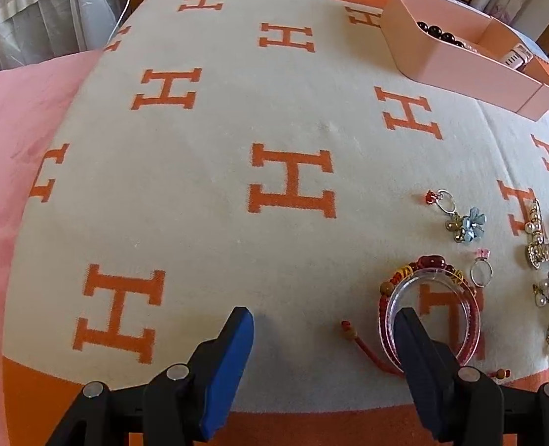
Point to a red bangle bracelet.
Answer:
[429,313]

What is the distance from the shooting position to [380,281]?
5.66 inches

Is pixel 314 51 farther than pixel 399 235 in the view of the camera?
Yes

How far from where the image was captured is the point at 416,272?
0.464 ft

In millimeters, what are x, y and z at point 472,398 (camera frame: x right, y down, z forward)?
(49, 45, 55)

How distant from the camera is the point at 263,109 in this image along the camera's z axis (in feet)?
0.610

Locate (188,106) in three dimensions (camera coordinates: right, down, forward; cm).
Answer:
(-5.8, -7.6, 18.4)

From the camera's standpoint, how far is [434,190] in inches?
6.66

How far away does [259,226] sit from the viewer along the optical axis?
152mm

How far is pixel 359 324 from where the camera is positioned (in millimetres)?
134

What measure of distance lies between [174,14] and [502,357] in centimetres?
38.9

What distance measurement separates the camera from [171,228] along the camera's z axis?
15.0 centimetres

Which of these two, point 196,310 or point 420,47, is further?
point 420,47

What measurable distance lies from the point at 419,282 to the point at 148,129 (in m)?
0.184

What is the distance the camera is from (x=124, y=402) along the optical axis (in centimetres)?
6.9

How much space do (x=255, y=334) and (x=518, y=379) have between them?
0.524 ft

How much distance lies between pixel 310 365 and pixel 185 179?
0.377ft

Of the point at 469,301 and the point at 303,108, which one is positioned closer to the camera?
the point at 469,301
